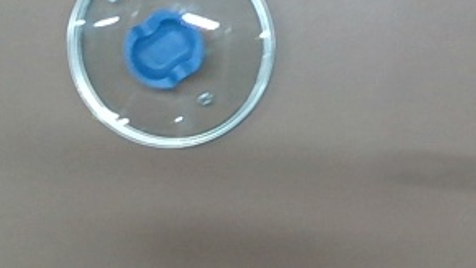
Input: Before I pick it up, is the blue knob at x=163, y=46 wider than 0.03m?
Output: Yes.
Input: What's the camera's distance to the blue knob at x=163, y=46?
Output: 49.6cm.
